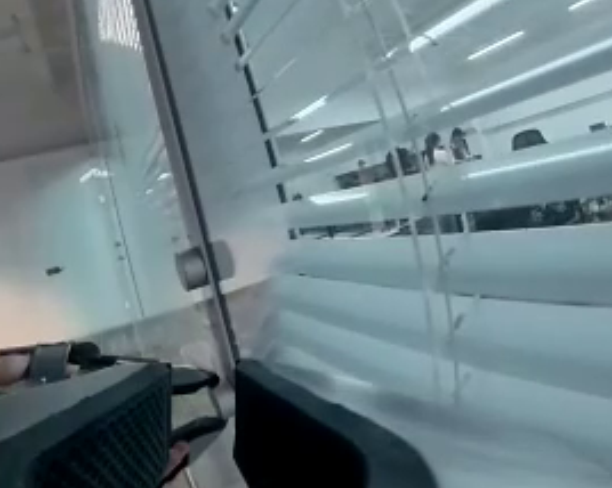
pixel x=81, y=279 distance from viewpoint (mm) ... 3535
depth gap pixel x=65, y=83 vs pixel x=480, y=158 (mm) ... 2995
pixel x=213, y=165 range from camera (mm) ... 229
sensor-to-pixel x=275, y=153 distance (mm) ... 190
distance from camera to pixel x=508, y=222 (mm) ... 101
